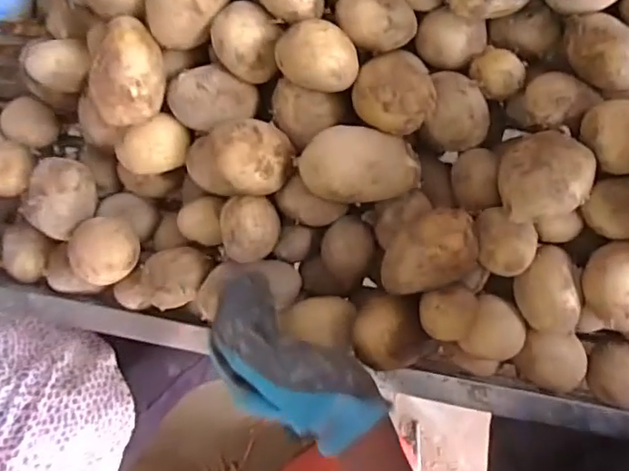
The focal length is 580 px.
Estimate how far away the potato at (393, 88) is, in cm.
48.3
